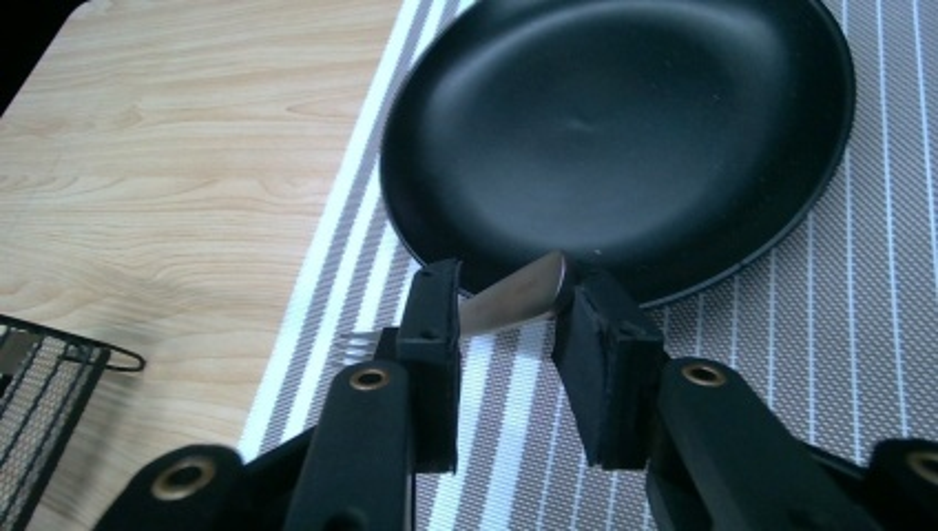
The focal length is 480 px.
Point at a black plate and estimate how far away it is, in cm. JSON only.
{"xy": [616, 131], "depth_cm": 23.7}
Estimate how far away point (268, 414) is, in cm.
25.2
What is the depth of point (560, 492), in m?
0.189
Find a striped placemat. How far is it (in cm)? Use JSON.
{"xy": [819, 321], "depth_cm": 18.1}
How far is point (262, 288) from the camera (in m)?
0.288
